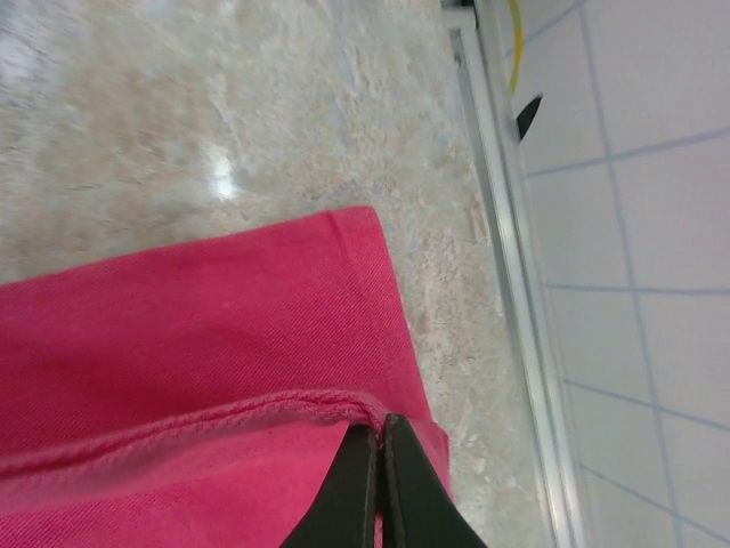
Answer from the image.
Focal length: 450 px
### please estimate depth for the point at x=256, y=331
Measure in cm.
18.4 cm.

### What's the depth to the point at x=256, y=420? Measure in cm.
17.2 cm.

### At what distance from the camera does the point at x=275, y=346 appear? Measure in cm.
18.7 cm.

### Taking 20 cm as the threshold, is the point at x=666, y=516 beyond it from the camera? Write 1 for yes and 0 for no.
1

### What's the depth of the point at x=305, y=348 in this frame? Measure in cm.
19.2 cm.

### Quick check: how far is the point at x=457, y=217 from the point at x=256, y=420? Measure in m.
0.136 m.

